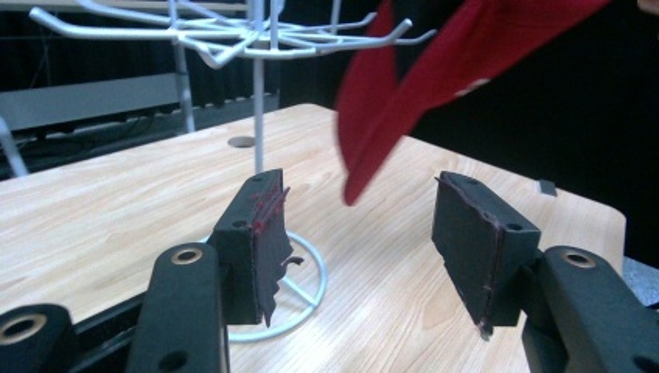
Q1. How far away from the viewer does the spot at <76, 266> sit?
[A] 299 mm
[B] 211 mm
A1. A

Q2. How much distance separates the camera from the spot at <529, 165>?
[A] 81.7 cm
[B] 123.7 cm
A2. B

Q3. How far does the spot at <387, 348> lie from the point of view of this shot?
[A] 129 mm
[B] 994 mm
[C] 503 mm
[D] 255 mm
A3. D

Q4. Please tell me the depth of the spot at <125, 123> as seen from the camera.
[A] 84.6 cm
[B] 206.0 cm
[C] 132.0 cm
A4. B

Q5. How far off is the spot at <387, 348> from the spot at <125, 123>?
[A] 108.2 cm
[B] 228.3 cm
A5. B

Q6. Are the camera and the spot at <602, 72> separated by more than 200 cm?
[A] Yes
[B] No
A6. B

